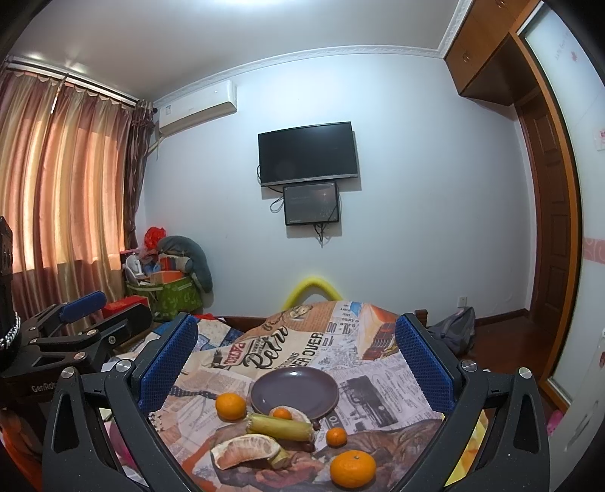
[INFO] camera range to the spot at pixel (456,138): 5 feet
[INFO] the spot at pixel (334,361) compared to the spot at pixel (161,205), nearer: the spot at pixel (334,361)
[INFO] the spot at pixel (456,138) distance from the spot at pixel (203,115): 7 feet
[INFO] the spot at pixel (371,273) distance from lens: 6 feet
[INFO] distance from camera to the spot at pixel (203,115): 6 feet
[INFO] the spot at pixel (257,77) or the spot at pixel (295,405) in front: the spot at pixel (295,405)
[INFO] real distance the spot at pixel (257,77) to the spot at pixel (295,405): 8 feet
[INFO] distance between the spot at pixel (334,361) and the spot at pixel (371,273): 4 feet
